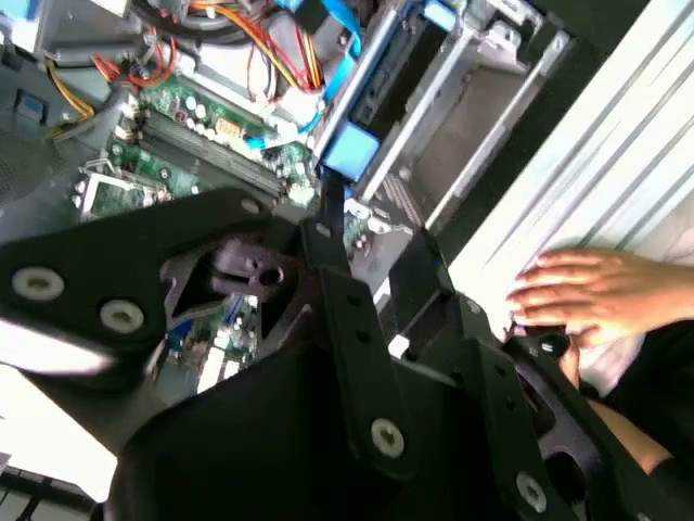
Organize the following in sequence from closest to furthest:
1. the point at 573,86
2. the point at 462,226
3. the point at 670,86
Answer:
the point at 573,86 → the point at 462,226 → the point at 670,86

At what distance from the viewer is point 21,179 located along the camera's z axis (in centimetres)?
29.6

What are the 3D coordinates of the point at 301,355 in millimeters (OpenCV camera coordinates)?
(-8, 18, 81)

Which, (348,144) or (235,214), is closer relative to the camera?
(235,214)

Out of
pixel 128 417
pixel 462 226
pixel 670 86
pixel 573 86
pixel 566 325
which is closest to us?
pixel 128 417

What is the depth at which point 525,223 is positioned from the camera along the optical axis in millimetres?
446

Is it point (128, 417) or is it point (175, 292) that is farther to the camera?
point (175, 292)

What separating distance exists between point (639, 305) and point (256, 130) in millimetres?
430

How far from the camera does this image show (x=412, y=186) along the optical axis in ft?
1.277

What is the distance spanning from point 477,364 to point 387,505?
42 mm

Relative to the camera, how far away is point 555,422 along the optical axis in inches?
4.05

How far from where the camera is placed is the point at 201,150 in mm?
373

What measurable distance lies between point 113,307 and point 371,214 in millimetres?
208

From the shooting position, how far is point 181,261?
8.5cm

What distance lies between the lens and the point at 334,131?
24.9 cm

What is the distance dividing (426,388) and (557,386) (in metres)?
0.042

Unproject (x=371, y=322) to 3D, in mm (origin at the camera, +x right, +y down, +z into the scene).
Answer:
(5, 13, 87)

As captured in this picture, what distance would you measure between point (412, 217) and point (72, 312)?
25.3 centimetres

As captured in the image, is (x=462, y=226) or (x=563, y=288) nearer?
(x=462, y=226)

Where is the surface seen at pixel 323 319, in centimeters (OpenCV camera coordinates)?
(-0.4, 1.2, 8.5)

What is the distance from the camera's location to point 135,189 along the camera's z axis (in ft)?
1.273

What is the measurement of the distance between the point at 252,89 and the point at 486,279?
1.017ft

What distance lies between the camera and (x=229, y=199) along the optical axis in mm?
105
